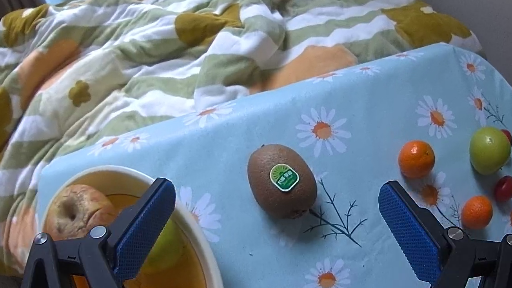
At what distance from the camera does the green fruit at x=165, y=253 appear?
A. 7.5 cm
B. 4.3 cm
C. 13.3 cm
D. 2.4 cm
C
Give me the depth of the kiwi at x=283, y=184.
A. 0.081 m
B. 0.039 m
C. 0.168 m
C
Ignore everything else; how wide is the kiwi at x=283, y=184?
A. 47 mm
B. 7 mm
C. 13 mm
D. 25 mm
A
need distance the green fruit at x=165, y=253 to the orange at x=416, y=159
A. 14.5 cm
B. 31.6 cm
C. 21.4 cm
C
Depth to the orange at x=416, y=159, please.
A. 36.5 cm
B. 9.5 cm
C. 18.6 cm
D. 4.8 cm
C
